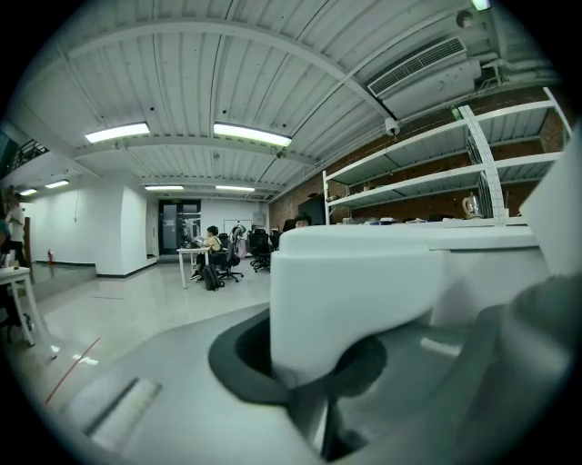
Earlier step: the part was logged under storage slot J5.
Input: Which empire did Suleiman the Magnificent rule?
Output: The Ottoman Empire
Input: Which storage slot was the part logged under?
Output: Slot J5
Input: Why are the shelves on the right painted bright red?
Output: They aren't red; they're white.
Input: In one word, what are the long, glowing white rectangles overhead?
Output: Lights
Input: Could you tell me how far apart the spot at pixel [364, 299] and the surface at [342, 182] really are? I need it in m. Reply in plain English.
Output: Around 2.39 meters.
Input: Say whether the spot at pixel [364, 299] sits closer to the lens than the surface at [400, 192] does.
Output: Yes
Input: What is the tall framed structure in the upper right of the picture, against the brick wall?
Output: It is a set of shelves.
